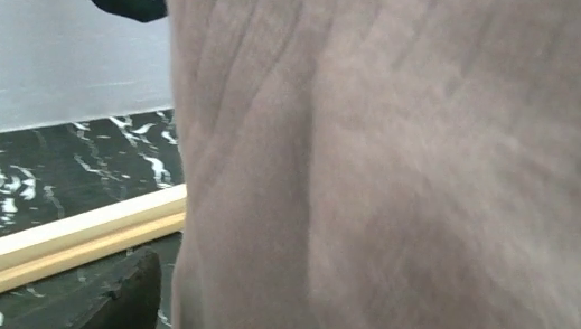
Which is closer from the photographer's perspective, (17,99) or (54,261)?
(54,261)

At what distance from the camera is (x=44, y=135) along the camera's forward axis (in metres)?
0.419

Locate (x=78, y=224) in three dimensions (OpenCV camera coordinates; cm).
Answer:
(-13.9, 3.9, 30.7)

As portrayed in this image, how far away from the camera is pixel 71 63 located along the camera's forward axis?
1.346 feet

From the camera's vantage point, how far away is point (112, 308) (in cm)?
9.3

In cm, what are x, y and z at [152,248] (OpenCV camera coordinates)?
(-10.5, 6.4, 35.9)

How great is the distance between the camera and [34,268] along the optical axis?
0.997ft

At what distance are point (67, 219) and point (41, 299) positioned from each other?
5.7 centimetres

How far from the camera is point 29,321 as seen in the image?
0.086m

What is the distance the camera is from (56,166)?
1.299 ft

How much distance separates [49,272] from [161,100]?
22.2 centimetres

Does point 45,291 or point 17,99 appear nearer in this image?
point 45,291

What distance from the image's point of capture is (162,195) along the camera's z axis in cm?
34.7

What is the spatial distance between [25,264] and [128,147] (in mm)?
161

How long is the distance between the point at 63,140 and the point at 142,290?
13.79 inches

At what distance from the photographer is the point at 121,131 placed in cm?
45.0

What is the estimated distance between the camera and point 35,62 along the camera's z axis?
0.393 metres

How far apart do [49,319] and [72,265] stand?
265mm

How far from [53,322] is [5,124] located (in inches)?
15.28

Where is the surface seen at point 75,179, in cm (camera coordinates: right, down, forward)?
(-17.8, 1.2, 39.2)
